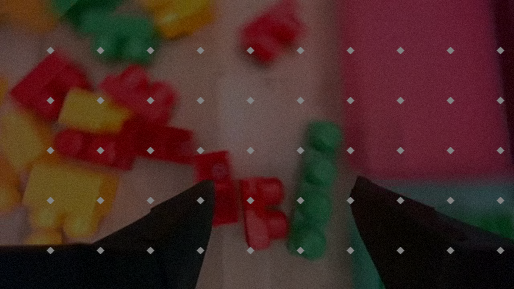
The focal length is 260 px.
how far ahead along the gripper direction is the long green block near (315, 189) 10.9 centimeters
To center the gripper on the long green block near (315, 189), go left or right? right
